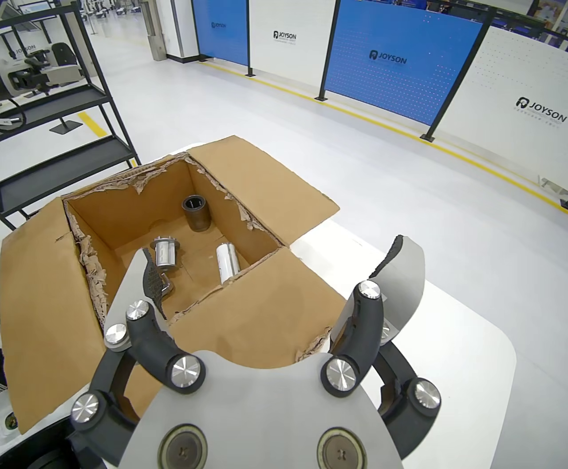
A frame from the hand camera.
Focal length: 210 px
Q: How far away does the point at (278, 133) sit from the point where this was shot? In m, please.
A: approx. 2.22 meters
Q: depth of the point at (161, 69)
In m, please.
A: approx. 3.52 meters
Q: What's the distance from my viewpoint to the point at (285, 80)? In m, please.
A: approx. 3.16 meters
